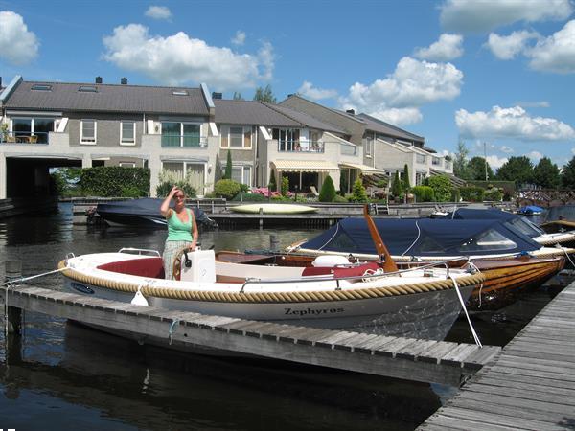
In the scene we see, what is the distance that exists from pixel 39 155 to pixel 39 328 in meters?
32.3

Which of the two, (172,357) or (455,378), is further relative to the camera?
(172,357)

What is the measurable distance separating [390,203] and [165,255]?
1420 inches

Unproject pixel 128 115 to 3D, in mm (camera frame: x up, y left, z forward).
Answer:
(7221, 11437, 45344)

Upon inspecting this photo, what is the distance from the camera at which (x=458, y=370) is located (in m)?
7.07

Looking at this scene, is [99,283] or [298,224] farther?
[298,224]

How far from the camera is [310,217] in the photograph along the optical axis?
127ft

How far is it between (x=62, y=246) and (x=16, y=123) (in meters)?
21.7

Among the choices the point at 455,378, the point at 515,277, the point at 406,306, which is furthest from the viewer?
the point at 515,277

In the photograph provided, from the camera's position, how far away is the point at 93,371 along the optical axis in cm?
958

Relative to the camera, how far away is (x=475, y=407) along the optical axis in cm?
603

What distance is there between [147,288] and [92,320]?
0.96 metres

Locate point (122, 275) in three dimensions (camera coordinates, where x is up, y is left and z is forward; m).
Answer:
(-1.04, 2.88, 10.94)

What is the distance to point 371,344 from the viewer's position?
7.64 metres

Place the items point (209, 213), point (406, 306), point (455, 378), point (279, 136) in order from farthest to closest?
point (279, 136) → point (209, 213) → point (406, 306) → point (455, 378)

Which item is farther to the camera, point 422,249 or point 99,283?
point 422,249

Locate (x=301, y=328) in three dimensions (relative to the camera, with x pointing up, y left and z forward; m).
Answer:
(-1.51, -0.18, 8.35)

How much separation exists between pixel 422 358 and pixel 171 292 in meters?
4.29

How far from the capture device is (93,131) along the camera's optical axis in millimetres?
44781

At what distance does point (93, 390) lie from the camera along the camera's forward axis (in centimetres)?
880

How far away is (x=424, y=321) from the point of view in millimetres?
9000

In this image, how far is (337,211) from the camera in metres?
40.7

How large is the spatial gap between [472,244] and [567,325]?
17.0 ft
